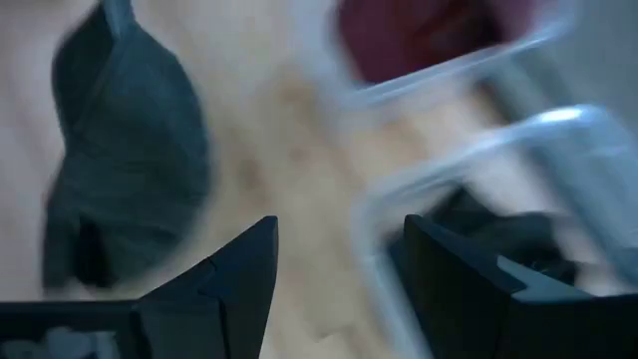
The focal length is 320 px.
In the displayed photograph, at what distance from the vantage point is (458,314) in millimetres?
75

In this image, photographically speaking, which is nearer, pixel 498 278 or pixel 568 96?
pixel 498 278

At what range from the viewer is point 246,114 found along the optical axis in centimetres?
41.5

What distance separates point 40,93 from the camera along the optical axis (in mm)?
391

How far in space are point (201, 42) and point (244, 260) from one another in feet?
1.440

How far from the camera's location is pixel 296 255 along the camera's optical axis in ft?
1.228

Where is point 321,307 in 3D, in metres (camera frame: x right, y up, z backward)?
(0.003, -0.143, -0.362)

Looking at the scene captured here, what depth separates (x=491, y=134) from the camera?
44.5cm

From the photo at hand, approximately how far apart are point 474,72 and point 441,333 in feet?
0.951

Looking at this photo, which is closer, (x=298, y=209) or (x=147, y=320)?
(x=147, y=320)

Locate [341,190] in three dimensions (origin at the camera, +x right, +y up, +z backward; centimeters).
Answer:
(2.8, -1.3, -40.1)

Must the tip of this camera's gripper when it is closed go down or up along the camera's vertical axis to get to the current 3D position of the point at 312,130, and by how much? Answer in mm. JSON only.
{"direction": "up", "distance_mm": 83}

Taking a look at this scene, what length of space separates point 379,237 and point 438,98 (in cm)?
21.7

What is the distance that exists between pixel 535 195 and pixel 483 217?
8.5 centimetres

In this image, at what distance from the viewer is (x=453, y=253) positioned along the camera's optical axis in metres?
0.076

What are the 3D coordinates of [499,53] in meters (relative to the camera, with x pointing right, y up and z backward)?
(0.171, 0.120, -0.303)

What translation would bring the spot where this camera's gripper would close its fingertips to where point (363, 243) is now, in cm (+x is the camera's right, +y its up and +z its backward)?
(4.3, -5.8, -27.7)

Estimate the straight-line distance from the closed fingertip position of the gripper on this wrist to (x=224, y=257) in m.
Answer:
0.047

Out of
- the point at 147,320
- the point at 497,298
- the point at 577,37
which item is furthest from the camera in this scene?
the point at 577,37

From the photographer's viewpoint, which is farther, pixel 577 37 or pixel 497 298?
pixel 577 37

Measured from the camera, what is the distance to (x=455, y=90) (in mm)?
459

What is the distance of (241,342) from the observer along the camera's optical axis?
0.070 meters

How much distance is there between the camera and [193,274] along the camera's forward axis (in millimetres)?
68

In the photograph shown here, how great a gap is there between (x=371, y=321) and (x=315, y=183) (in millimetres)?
171

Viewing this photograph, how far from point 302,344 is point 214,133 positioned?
0.268 m

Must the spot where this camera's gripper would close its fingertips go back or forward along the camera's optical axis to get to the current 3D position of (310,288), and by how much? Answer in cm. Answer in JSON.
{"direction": "forward", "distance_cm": 25.7}

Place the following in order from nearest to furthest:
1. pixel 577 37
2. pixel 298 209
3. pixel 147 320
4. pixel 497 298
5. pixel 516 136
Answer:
pixel 147 320
pixel 497 298
pixel 298 209
pixel 516 136
pixel 577 37
